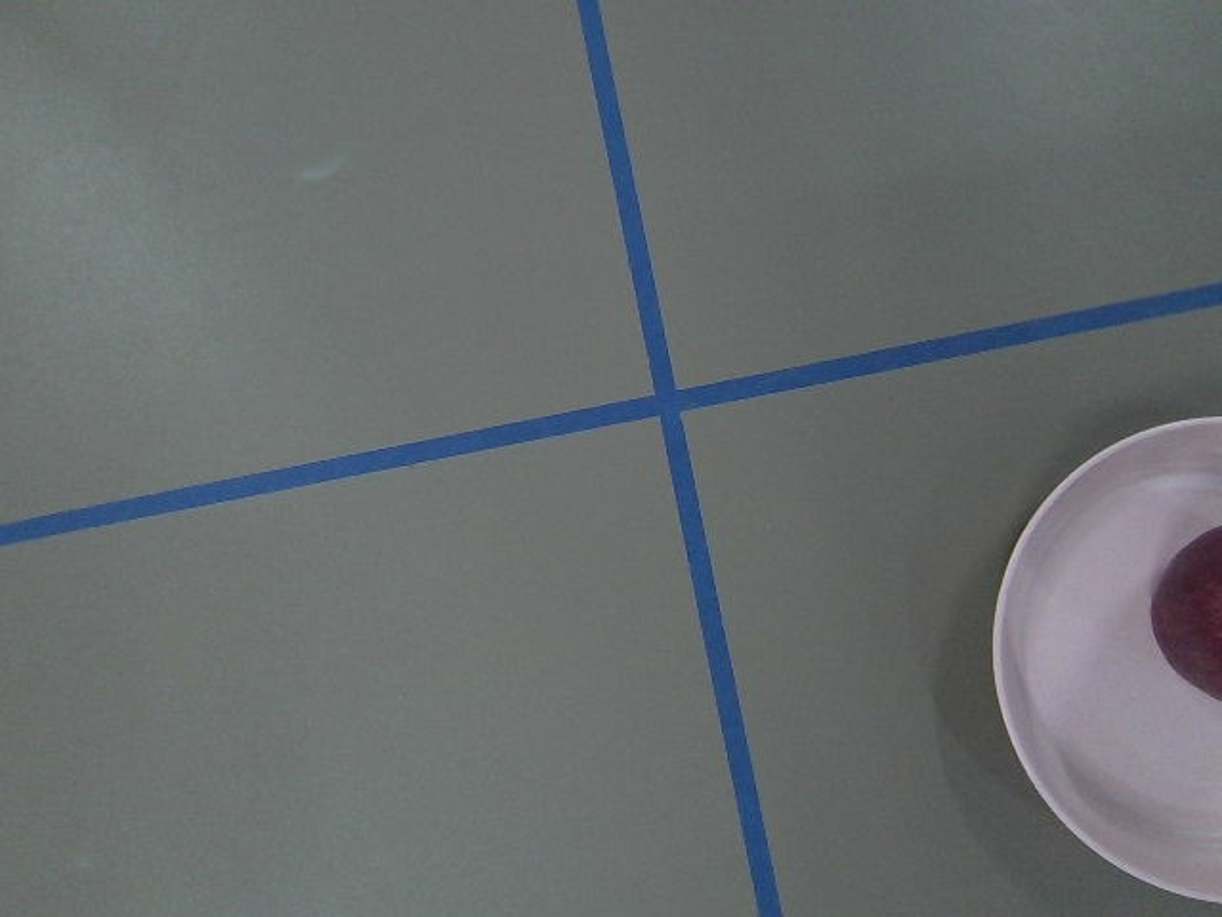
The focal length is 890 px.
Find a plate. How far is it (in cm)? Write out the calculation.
Pixel: (1079, 660)
Edge pixels: (1107, 447), (1107, 860)
Size in the image = 860 - 447 = 413 px
Real size: about 17.0 cm
Depth = focal length * real size / size in the image = 890 * 17.0 / 413 = 36.6 cm
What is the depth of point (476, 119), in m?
0.427
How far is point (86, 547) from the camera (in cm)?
42.2
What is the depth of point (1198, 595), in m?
0.361
